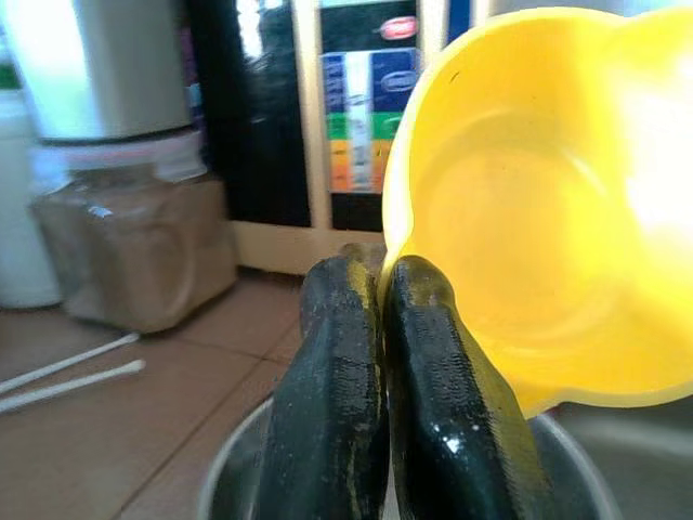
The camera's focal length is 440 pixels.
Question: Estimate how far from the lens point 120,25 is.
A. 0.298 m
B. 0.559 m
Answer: A

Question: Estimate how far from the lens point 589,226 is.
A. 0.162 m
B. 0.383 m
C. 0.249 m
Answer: A

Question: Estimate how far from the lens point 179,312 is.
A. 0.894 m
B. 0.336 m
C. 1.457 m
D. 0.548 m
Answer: B

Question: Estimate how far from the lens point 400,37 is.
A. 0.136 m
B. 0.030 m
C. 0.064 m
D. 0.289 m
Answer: D

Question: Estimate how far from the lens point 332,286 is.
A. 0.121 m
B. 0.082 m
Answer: B

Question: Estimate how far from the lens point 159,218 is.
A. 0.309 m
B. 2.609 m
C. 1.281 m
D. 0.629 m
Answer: A

